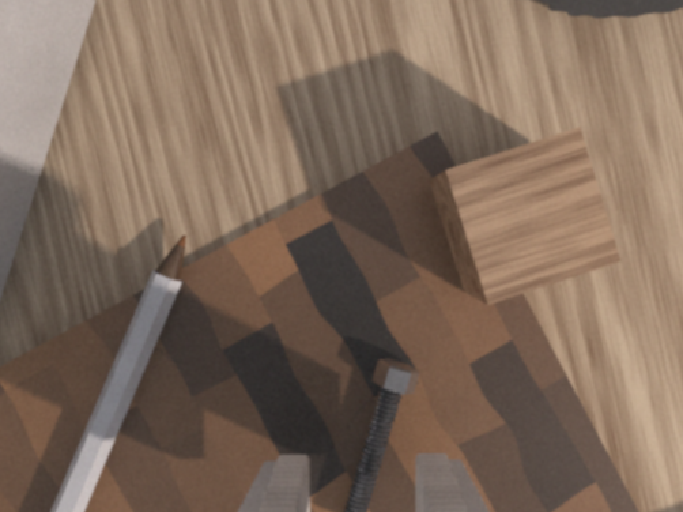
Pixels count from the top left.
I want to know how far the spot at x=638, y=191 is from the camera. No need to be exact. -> 18 centimeters.
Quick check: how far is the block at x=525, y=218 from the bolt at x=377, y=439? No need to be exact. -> 7 centimeters.
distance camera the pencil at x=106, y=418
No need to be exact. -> 17 centimeters.
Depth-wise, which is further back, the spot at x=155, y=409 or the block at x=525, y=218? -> The spot at x=155, y=409.
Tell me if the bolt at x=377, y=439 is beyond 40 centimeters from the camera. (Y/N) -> N.
